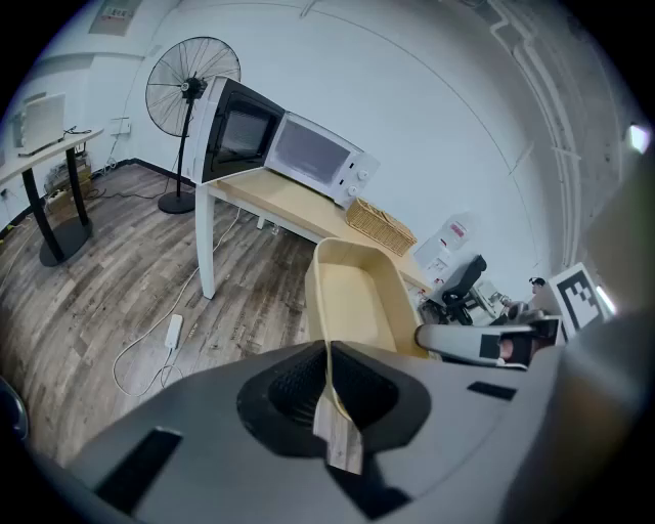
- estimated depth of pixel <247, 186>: 0.40 m.
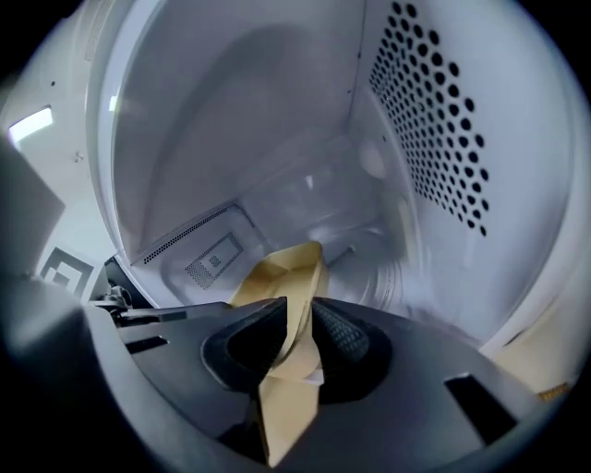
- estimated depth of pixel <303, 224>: 0.32 m.
